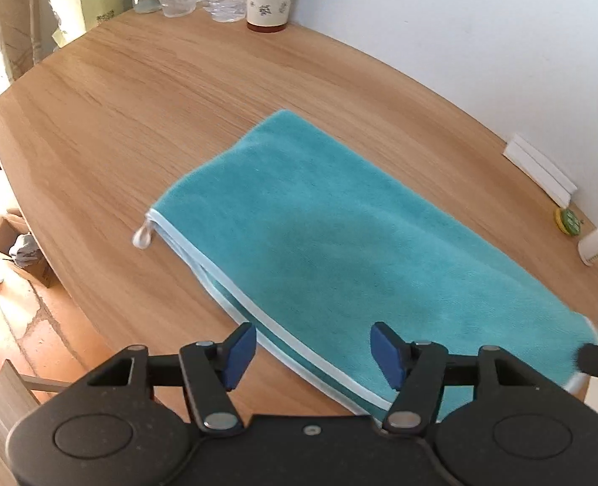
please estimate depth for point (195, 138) About 287 millimetres
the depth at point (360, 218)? About 238 millimetres
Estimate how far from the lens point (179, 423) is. About 56 millimetres
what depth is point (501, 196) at About 289 millimetres
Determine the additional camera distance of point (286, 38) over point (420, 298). About 170 millimetres
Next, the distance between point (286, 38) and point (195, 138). About 230 millimetres
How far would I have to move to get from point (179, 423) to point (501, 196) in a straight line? About 351 millimetres
